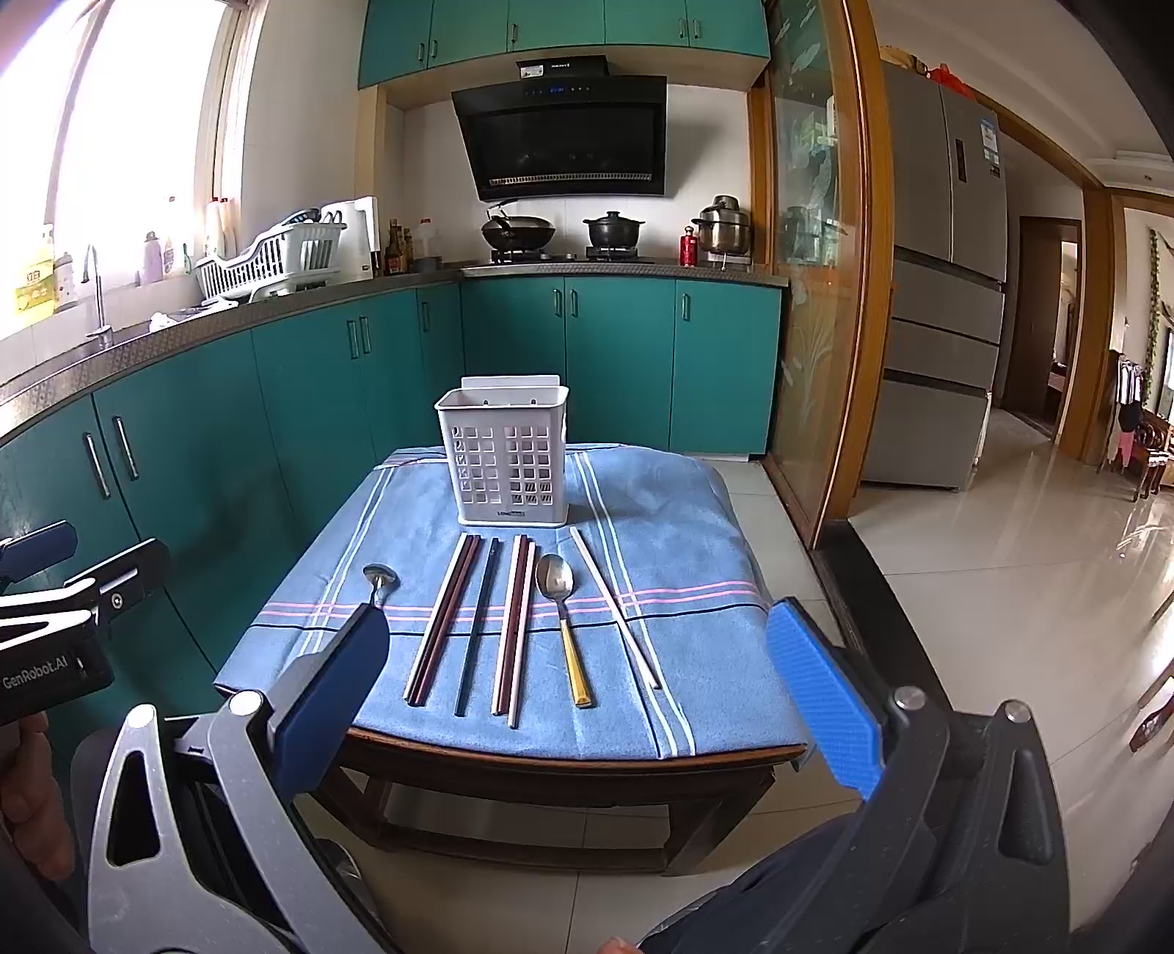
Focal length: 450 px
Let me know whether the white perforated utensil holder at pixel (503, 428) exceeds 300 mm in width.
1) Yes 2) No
2
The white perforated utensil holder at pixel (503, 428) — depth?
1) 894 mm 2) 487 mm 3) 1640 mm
2
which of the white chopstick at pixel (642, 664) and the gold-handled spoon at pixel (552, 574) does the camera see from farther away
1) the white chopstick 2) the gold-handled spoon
2
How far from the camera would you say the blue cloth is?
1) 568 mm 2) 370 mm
1
